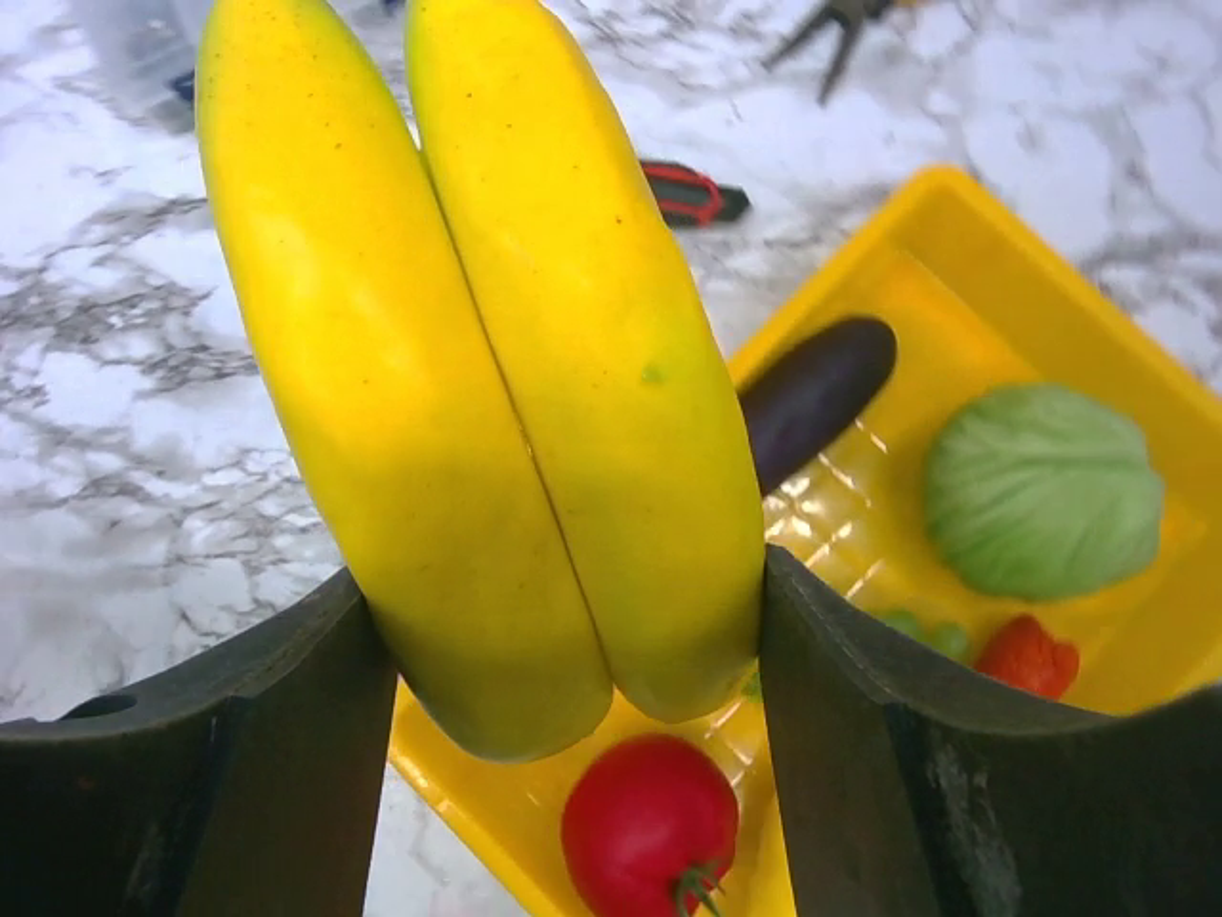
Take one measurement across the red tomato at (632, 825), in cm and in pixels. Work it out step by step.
True size ≈ 7.5 cm
Edge pixels: (562, 825), (737, 825)
Size in pixels = 737 − 562 = 175 px
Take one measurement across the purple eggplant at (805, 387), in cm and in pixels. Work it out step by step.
True size ≈ 4.6 cm
Edge pixels: (779, 358), (843, 431)
Size in pixels = √((843 − 779)² + (431 − 358)²) = 97 px
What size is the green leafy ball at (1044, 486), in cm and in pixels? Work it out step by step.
True size ≈ 9.4 cm
Edge pixels: (1044, 384), (1044, 600)
Size in pixels = 600 − 384 = 216 px
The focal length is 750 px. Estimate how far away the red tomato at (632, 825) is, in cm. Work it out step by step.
Depth = focal length × true size / size in pixels = 750 × 7.5 / 175 = 32.1 cm
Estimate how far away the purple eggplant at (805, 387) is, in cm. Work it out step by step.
Depth = focal length × true size / size in pixels = 750 × 4.6 / 97 = 35.6 cm
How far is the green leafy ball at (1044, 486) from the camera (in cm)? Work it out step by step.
Depth = focal length × true size / size in pixels = 750 × 9.4 / 216 = 32.6 cm
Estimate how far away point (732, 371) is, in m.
0.337
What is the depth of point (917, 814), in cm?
6.6
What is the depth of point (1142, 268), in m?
0.405
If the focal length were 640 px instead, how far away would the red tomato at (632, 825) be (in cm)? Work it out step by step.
Depth = focal length × true size / size in pixels = 640 × 7.5 / 175 = 27.4 cm
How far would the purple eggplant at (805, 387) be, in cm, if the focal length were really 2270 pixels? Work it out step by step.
Depth = focal length × true size / size in pixels = 2270 × 4.6 / 97 = 107.6 cm
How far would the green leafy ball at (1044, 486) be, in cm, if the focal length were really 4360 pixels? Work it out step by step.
Depth = focal length × true size / size in pixels = 4360 × 9.4 / 216 = 189.7 cm
